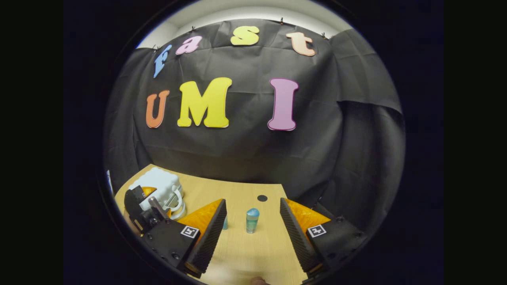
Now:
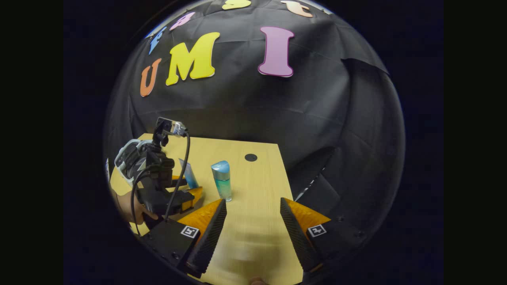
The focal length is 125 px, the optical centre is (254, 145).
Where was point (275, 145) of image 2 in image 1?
[280, 184]
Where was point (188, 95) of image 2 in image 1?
[201, 141]
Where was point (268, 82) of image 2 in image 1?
[275, 135]
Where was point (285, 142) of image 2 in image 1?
[288, 183]
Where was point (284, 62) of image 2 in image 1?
[289, 117]
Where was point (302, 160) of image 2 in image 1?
[302, 195]
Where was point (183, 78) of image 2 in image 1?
[196, 123]
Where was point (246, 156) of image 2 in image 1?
[258, 197]
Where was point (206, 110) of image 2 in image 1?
[220, 157]
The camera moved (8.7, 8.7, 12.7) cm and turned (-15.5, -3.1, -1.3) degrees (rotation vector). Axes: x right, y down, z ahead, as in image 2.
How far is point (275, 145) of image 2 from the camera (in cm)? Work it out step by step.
Same point in image 1: (280, 184)
Lens distortion: too large to triangulate
Estimated depth ≈ 66.1 cm
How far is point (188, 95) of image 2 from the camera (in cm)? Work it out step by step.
Same point in image 1: (201, 141)
Lens distortion: too large to triangulate
Estimated depth ≈ 55.3 cm
